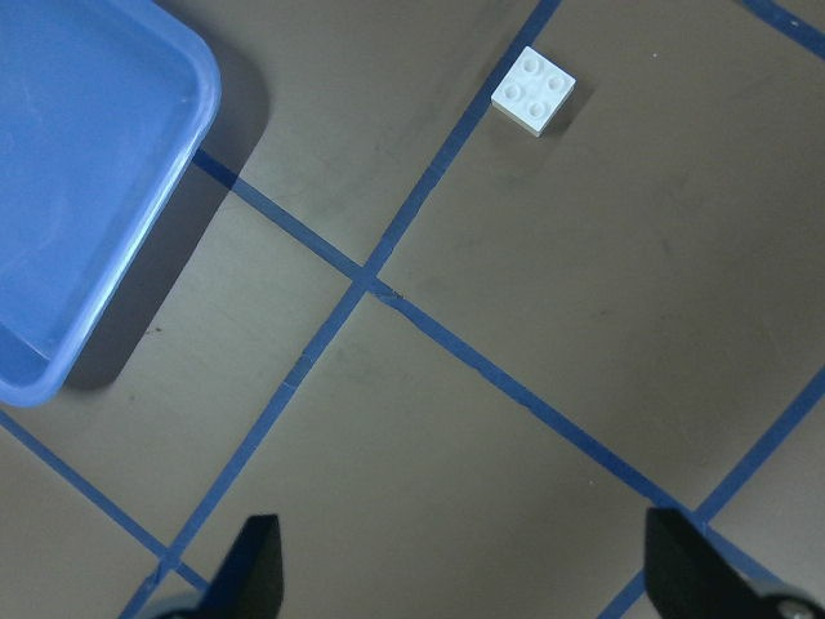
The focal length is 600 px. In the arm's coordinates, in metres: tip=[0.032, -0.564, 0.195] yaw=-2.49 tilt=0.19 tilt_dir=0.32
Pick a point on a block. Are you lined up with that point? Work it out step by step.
Block: pixel (534, 89)
Where the gripper would land: (496, 389)
Error right in the picture: about 0.024 m
Error up in the picture: about 0.164 m
Picture right, in the arm's axes = (cos(yaw), sin(yaw)) = (cos(-2.49), sin(-2.49)) = (-0.795, -0.606)
Picture up, in the arm's axes = (-sin(yaw), cos(yaw)) = (0.606, -0.795)
Move = error right * picture right + error up * picture up = 0.024 * (-0.795, -0.606) + 0.164 * (0.606, -0.795) = (0.080, -0.145) m
Goal = tip + move = (0.032, -0.564) + (0.080, -0.145) = (0.112, -0.709) m
Distance to move = sqrt(0.080^2 + (-0.145)^2) = 0.166 m
Lined up (within 0.02 m)? 0.166 >= 0.02, so no
